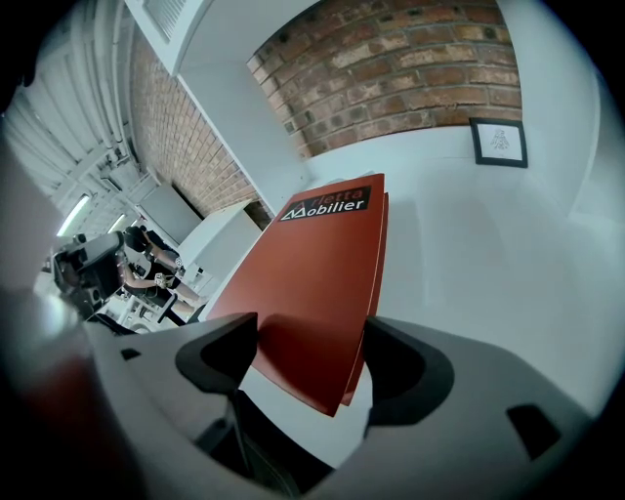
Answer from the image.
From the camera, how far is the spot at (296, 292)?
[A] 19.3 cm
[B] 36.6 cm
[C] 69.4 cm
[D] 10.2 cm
[D] 10.2 cm

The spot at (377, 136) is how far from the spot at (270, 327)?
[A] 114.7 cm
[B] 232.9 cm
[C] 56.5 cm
[C] 56.5 cm

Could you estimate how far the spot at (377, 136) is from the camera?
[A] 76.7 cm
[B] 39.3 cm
[B] 39.3 cm

